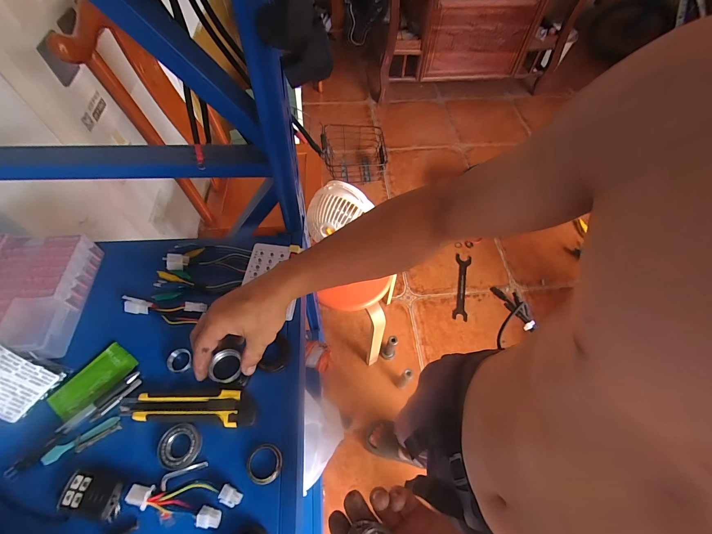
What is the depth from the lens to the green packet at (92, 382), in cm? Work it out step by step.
Opposite edges: (55, 413), (128, 351)
True size across the line of sight ≈ 11.8 cm
Size in the image = √((128 - 55)² + (413 - 351)²) = 96 px
Focal length ≈ 320 px
Depth = focal length × true size / size in the image = 320 × 11.8 / 96 = 39.3 cm
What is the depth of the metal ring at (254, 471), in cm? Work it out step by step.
Opposite edges: (264, 443), (264, 485)
True size across the line of sight ≈ 4.6 cm
Size in the image = 485 - 443 = 42 px
Depth = focal length × true size / size in the image = 320 × 4.6 / 42 = 35.0 cm
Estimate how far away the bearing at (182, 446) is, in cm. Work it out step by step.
Opposite edges: (178, 423), (178, 469)
True size across the line of sight ≈ 5.1 cm
Size in the image = 469 - 423 = 46 px
Depth = focal length × true size / size in the image = 320 × 5.1 / 46 = 35.5 cm
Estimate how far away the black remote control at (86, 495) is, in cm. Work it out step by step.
Opposite edges: (61, 493), (120, 507)
True size across the line of sight ≈ 6.3 cm
Size in the image = √((120 - 61)² + (507 - 493)²) = 61 px
Depth = focal length × true size / size in the image = 320 × 6.3 / 61 = 33.0 cm
